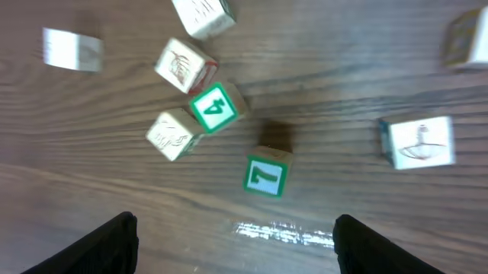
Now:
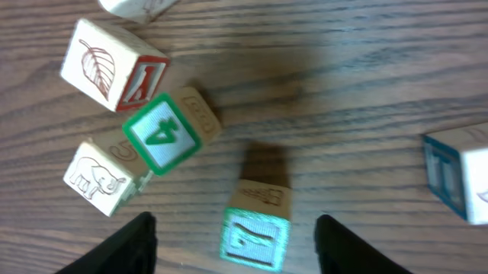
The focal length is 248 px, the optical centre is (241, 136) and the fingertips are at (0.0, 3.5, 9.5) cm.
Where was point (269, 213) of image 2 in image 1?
[276, 161]
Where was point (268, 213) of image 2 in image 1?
[275, 161]
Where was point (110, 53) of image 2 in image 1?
[188, 59]
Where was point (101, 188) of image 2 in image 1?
[171, 142]
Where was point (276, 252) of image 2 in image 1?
[278, 186]
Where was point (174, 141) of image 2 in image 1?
[221, 112]
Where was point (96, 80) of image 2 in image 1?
[178, 74]
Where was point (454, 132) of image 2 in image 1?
[396, 117]
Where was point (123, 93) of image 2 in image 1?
[193, 82]
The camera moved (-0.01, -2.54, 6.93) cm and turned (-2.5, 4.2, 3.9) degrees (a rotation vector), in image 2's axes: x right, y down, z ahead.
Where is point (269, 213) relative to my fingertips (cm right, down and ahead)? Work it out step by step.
Match in image 1: (276, 161)
Lens distortion: small
Corrected for the turn = (276, 161) rotated by (2.5, -4.2, -3.9) degrees = (259, 148)
Shift in y = 148 - 213 = -65 px
Pixels from centre = 148 - 136 = 12 px
Depth = (focal length × move down - pixels from centre × move ahead) / shift = (248 × (-2.54) - 12 × 6.93) / (-65) = (-629.92 - 83.16) / (-65) = -713.08 / (-65) = 11.0 cm
Right of the camera = (x - centre x) × depth / focal length = (269 - 241) × 11.0 / 248 = 1.2 cm
Down from the camera = (y - centre y) × depth / focal length = (213 - 136) × 11.0 / 248 = 3.4 cm
From the fingertips = (right, down, depth) - fingertips = (1.2, 3.4, 11.0) - (0.0, 3.5, 9.5) = (1.2, -0.1, 1.5) cm
Between the fingers? maybe
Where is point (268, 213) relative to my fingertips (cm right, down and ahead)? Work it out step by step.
Match in image 1: (275, 161)
Lens distortion: small
Corrected for the turn = (275, 161) rotated by (2.5, -4.2, -3.9) degrees = (258, 148)
Shift in y = 148 - 213 = -65 px
Pixels from centre = 148 - 136 = 12 px
Depth = (focal length × move down - pixels from centre × move ahead) / shift = (248 × (-2.54) - 12 × 6.93) / (-65) = (-629.92 - 83.16) / (-65) = -713.08 / (-65) = 11.0 cm
Right of the camera = (x - centre x) × depth / focal length = (268 - 241) × 11.0 / 248 = 1.2 cm
Down from the camera = (y - centre y) × depth / focal length = (213 - 136) × 11.0 / 248 = 3.4 cm
From the fingertips = (right, down, depth) - fingertips = (1.2, 3.4, 11.0) - (0.0, 3.5, 9.5) = (1.2, -0.1, 1.5) cm
Between the fingers? maybe
